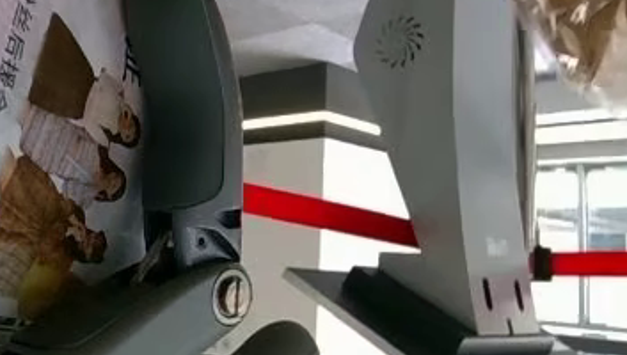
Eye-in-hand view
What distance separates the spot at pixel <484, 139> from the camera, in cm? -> 132.6 centimetres
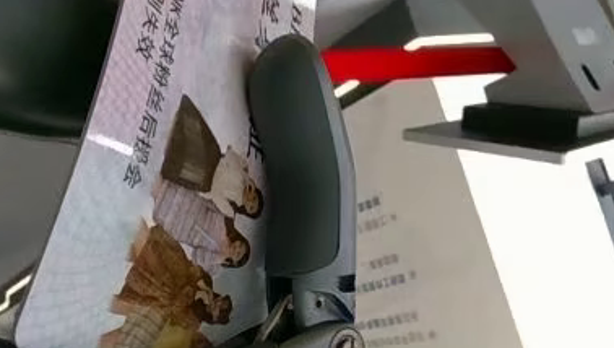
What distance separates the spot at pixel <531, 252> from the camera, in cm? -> 321.9 centimetres
